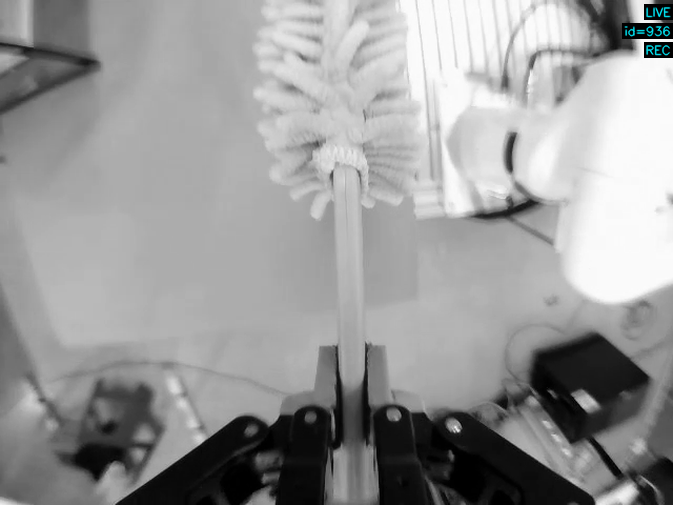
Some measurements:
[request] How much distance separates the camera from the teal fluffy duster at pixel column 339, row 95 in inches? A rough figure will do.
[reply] about 5 inches
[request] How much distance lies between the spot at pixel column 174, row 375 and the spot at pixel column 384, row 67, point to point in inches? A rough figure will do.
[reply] about 68 inches
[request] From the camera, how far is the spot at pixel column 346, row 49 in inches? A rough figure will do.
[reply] about 5 inches
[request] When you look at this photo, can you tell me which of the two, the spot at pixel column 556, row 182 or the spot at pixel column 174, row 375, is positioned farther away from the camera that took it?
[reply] the spot at pixel column 174, row 375
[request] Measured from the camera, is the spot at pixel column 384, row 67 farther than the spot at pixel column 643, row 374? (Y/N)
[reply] N
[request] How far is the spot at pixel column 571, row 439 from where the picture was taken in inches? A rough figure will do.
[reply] about 53 inches
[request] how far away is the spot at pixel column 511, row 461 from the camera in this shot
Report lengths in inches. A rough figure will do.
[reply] about 3 inches
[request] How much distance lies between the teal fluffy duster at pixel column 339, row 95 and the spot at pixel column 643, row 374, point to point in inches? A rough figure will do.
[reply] about 80 inches
